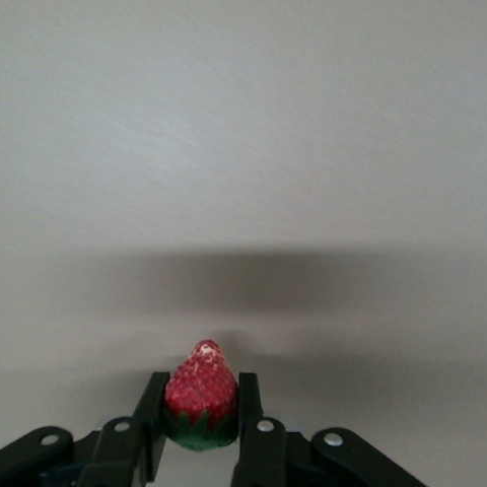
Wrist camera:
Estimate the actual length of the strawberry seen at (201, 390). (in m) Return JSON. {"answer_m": 0.038}
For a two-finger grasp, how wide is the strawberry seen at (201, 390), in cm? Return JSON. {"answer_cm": 2.7}
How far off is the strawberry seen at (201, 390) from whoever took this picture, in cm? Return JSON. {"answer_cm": 13.8}
